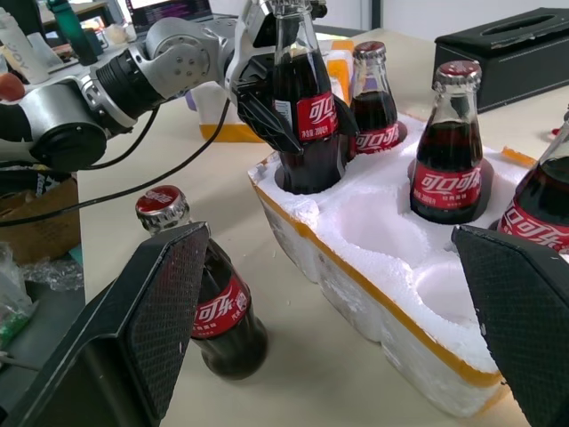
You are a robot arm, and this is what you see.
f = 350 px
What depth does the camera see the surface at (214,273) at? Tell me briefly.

Estimated at 22.3 centimetres.

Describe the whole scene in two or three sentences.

Several bottles of dark drink with red labels sit in a white foam holder on a pale table, and another stands on the table beside it. A silver and black robot arm reaches in from the upper left and grips one of the bottles. Dark gripper fingers frame the bottom of the view, and a black box sits at the back.

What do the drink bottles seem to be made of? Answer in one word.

Glass

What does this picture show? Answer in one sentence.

A robot arm grips a bottle of dark cola at a white foam holder on a table, with more bottles nearby.

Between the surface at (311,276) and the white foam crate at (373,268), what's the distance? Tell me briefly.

That's roughly 11.3 centimetres.

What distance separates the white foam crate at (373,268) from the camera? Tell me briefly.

Roughly 22.5 centimetres from the viewpoint.

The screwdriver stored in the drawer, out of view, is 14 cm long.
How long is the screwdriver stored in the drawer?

14 cm

